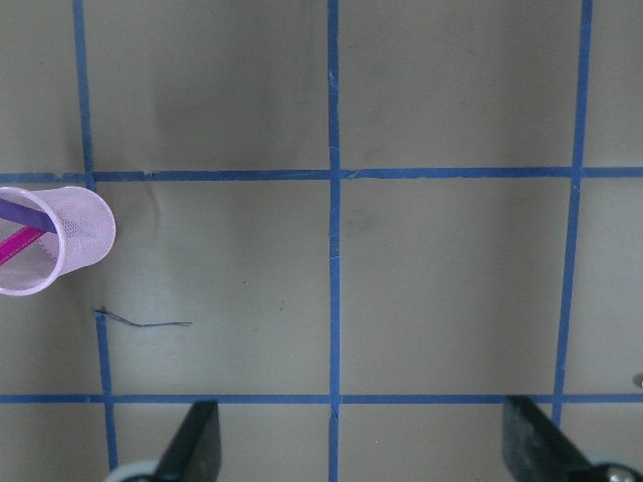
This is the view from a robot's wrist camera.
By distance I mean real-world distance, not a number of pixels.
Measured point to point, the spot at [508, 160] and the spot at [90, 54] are 418 mm apart.
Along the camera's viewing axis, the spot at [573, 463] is 110 mm out.
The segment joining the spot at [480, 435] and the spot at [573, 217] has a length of 250 mm.
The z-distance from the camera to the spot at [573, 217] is 465 mm.
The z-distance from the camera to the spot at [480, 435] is 505 mm.
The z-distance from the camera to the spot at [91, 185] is 470 mm.
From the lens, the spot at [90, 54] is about 449 mm away.
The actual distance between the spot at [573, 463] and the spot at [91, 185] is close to 476 mm.
